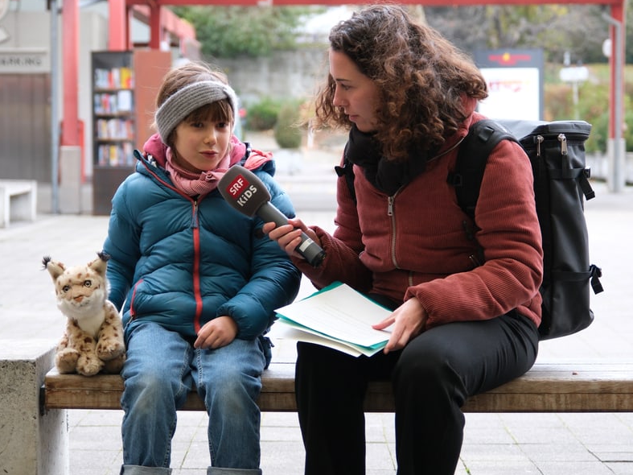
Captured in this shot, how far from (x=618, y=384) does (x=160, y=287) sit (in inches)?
52.6

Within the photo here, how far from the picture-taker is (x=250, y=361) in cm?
317

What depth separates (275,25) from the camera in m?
51.8

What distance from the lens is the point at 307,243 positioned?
3.13 metres

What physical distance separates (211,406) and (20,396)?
0.54 m

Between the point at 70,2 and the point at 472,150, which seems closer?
the point at 472,150

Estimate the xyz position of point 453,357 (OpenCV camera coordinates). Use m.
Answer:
(0.34, 0.30, 2.79)

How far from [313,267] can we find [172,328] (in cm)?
46

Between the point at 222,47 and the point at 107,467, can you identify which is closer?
the point at 107,467

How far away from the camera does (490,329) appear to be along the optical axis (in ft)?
9.74

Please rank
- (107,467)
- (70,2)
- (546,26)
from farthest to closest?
(546,26) > (70,2) > (107,467)

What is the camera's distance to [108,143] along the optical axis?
686 inches

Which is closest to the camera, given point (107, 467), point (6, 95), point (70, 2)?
point (107, 467)

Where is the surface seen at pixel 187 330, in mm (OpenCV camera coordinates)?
(-378, 271, 3322)

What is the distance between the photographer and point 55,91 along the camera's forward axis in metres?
18.4

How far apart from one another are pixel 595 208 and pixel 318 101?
1579cm

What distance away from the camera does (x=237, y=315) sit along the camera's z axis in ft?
10.6

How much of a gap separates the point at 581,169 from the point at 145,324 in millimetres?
1326

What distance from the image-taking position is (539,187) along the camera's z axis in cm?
317

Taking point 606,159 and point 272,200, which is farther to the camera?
point 606,159

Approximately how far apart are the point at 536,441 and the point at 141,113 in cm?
1326

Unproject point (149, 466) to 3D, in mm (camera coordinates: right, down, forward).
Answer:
(-442, 605, 3001)

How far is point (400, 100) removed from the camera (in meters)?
3.05
